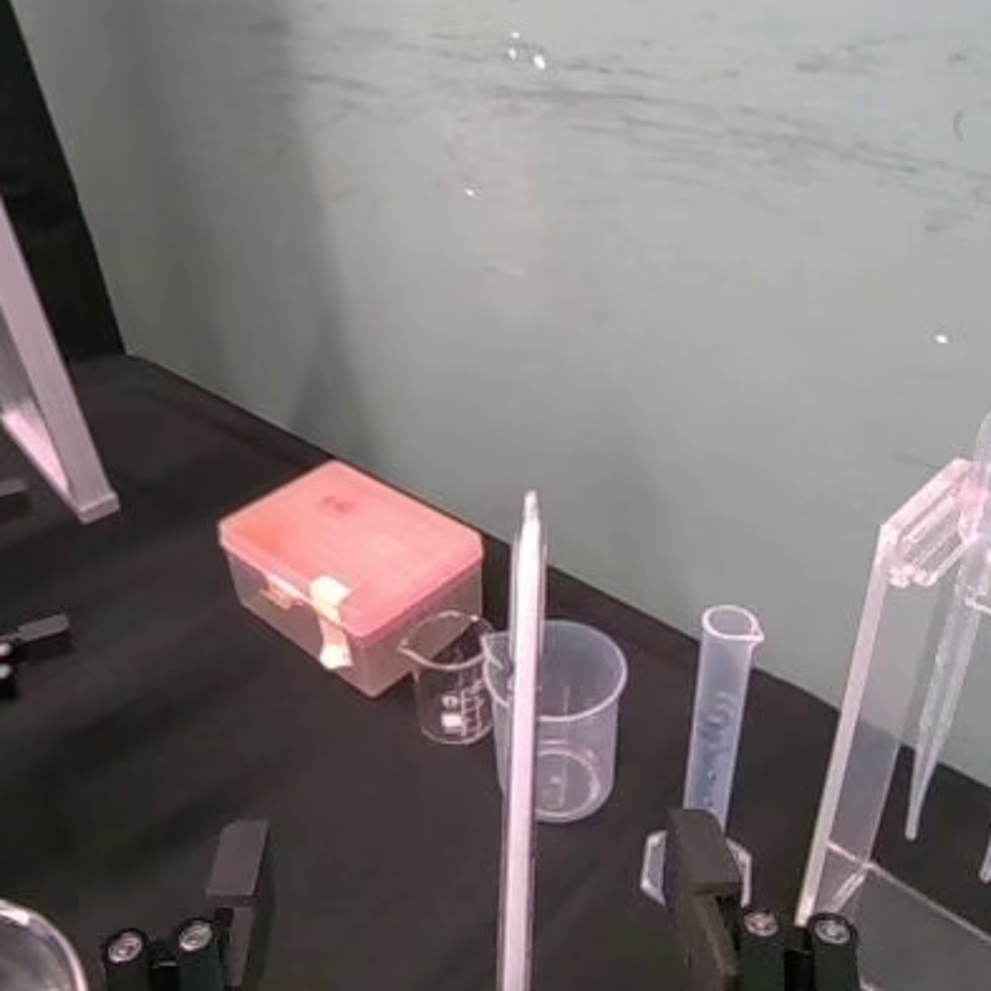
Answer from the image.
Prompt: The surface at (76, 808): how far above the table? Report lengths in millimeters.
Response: It's 0 millimeters up.

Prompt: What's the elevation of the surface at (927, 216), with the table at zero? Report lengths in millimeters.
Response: Its height is 131 millimeters.

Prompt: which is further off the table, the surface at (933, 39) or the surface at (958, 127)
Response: It's the surface at (933, 39).

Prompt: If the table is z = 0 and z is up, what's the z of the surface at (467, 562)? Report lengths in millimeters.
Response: Its height is 47 millimeters.

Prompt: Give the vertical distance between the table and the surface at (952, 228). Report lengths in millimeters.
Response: Its height is 126 millimeters.

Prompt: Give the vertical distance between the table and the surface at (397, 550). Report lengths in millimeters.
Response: It's 53 millimeters up.

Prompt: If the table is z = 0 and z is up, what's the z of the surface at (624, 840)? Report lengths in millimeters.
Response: It's 0 millimeters up.

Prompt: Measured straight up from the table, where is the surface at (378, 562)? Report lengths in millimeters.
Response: It's 53 millimeters up.

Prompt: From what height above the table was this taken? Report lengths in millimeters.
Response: It's 349 millimeters up.

